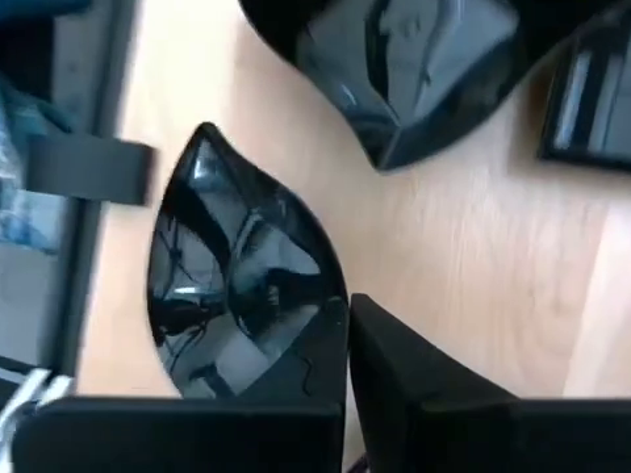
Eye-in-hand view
From where this photo was taken, how far away is the surface at (195, 96)? Measure in cm. 16.6 centimeters.
From where this photo was taken, how far away is the surface at (576, 226)? Measure in cm. 14.8 centimeters.
From where this photo was taken, how far away is the surface at (422, 384)? Measure in cm. 6.3 centimeters.
From where this photo was taken, how far away is the surface at (157, 139)? Measure in cm. 16.8 centimeters.
From where this photo was taken, how far away is the surface at (184, 205)? Measure in cm. 11.6 centimeters.
From where this photo was taken, how far away is the surface at (479, 386)? Measure in cm. 6.2 centimeters.
Say the depth of the surface at (529, 105). Measure in cm. 15.0 centimeters.
